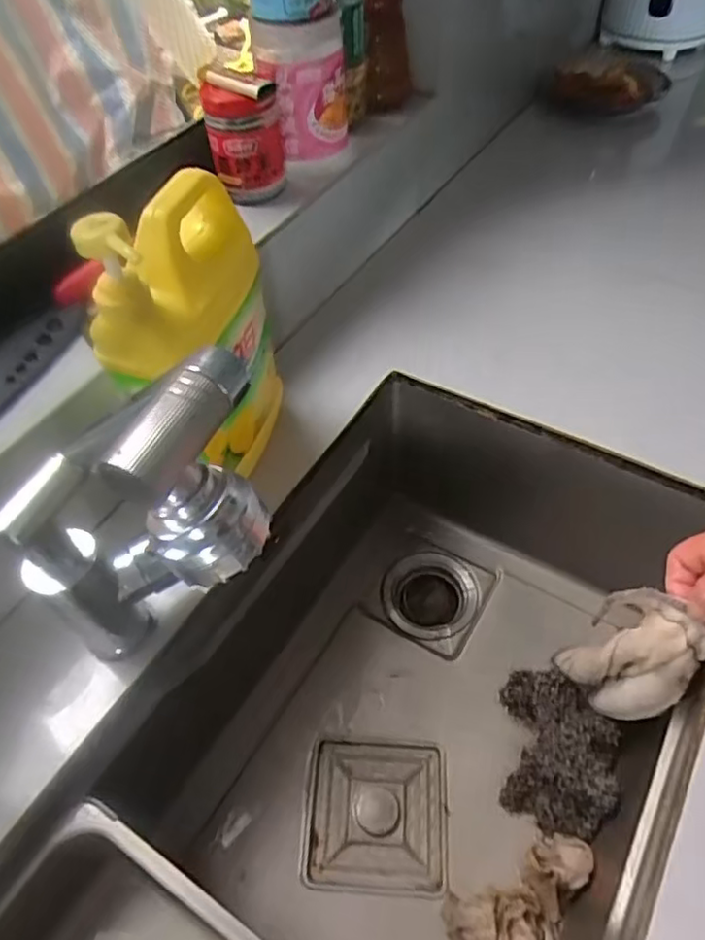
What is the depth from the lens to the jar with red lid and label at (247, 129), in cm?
57.1
